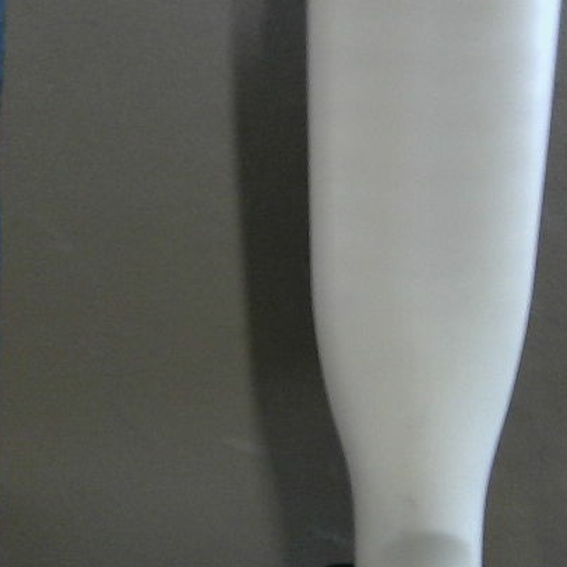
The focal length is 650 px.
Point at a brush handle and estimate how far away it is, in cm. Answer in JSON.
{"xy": [433, 27], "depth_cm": 12.4}
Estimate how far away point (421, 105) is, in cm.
12.3
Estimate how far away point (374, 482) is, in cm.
11.5
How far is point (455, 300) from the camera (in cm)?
11.8
